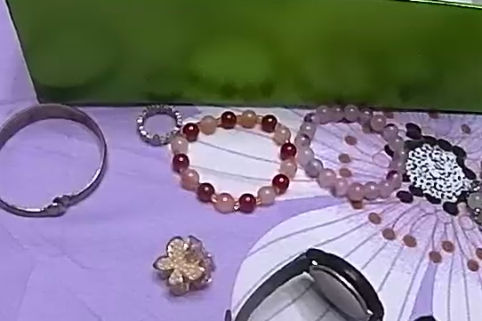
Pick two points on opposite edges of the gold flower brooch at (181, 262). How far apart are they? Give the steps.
True span ≈ 2.3 cm
Edges: (168, 241), (199, 290)
Span in pixels = √((199 − 168)² + (290 − 241)²) = 58 px
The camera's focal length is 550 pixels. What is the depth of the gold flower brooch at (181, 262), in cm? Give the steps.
Depth = focal length × true span / span in pixels = 550 × 2.3 / 58 = 21.8 cm
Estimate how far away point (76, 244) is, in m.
0.235
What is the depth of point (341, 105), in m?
0.272
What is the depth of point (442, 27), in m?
0.223
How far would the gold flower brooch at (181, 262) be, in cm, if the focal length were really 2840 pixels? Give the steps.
Depth = focal length × true span / span in pixels = 2840 × 2.3 / 58 = 112.6 cm
